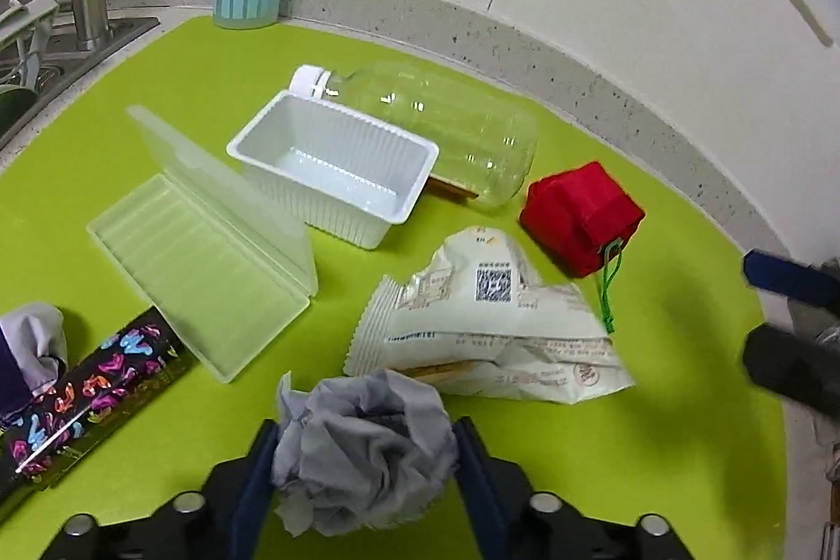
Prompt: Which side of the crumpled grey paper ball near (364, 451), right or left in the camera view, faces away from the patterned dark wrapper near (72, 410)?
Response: Right.

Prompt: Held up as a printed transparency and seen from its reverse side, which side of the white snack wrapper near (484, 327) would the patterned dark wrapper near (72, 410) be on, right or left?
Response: Right.

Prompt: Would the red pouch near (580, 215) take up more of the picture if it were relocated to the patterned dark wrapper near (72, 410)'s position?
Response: Yes.

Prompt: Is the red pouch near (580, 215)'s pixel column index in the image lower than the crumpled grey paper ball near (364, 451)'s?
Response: No.

